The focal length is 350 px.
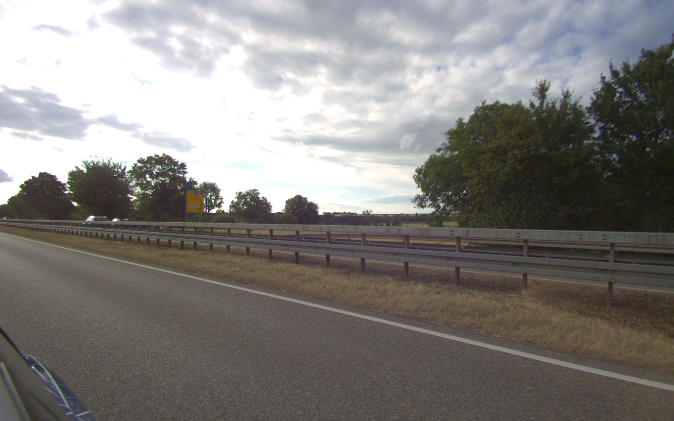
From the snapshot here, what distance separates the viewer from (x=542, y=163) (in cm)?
1794

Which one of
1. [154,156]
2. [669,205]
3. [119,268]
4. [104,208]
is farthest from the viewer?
[104,208]

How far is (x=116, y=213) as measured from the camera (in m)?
58.1

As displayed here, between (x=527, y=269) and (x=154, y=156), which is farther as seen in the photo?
(x=154, y=156)

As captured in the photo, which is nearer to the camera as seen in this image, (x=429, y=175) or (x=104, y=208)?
(x=429, y=175)

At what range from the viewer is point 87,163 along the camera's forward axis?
5846 cm

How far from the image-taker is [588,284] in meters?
7.06

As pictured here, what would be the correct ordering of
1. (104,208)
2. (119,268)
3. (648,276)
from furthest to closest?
(104,208) → (119,268) → (648,276)

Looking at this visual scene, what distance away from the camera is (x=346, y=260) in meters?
11.4

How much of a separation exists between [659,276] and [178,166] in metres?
53.1

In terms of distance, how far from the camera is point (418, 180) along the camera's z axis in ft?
90.3

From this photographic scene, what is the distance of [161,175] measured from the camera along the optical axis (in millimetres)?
46644

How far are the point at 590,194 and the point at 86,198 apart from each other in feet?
222

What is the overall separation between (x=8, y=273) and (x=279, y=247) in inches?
282

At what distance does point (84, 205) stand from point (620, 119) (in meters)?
75.2

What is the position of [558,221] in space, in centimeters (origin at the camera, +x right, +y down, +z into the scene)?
(1098, 59, 1694)

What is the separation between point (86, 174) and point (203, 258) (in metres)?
60.3

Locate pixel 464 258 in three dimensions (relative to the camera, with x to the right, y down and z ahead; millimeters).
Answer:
(2791, 1000, 7348)

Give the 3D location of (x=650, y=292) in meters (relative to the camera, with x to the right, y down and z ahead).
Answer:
(5.83, 1.49, 6.41)

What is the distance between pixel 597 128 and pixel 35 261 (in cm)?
2351

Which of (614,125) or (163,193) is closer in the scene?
(614,125)

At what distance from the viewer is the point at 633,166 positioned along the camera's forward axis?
15.1 metres

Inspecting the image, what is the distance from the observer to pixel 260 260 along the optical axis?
11323 millimetres
